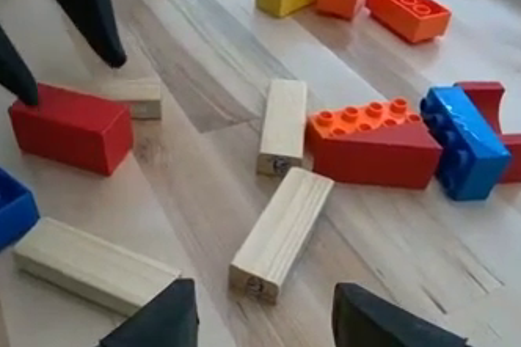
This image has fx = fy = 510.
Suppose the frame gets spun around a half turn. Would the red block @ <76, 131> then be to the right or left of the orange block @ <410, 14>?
right
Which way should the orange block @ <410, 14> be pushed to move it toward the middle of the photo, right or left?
left
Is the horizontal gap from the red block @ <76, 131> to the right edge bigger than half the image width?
yes
